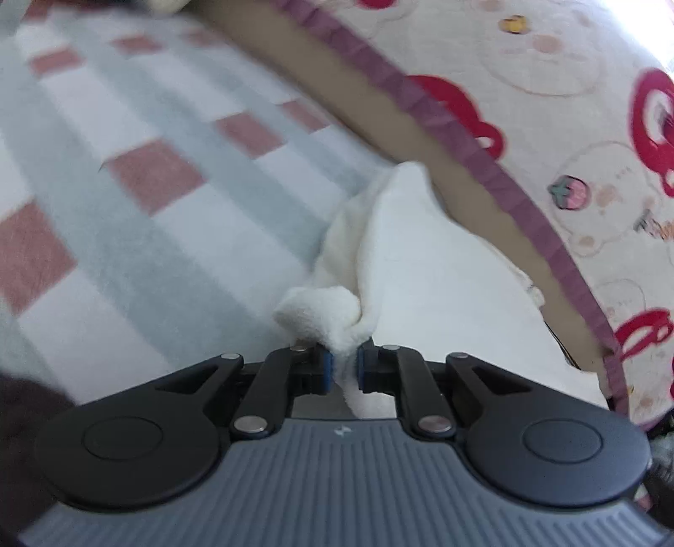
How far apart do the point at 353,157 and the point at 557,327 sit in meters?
0.549

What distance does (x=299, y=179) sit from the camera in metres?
0.320

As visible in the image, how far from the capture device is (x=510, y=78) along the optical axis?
362 mm

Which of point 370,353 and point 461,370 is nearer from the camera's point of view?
point 461,370

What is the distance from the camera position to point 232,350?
17.6cm

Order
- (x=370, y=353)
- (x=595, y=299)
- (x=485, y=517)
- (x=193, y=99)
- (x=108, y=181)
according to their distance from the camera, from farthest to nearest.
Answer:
1. (x=595, y=299)
2. (x=193, y=99)
3. (x=108, y=181)
4. (x=370, y=353)
5. (x=485, y=517)

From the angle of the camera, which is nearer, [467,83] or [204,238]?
[204,238]

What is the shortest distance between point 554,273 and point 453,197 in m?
0.251

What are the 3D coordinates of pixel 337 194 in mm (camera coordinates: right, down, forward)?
(-4, -78, 345)

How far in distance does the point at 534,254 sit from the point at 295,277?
46.5 cm

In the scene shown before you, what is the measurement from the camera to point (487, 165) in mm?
448

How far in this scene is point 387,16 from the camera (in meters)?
0.366

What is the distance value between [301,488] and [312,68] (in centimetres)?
55.3

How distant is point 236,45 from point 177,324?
1.722 ft

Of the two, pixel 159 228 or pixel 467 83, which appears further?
pixel 467 83

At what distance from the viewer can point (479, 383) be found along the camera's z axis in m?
0.077

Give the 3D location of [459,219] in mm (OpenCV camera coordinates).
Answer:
(206, -77, 518)

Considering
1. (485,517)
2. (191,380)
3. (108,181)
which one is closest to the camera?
(485,517)

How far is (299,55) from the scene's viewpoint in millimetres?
448

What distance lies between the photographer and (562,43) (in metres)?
0.299

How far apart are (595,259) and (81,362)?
27.58 inches

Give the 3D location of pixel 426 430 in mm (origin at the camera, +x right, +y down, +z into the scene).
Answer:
(18, 35, 59)

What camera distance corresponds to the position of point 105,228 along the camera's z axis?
16.1cm
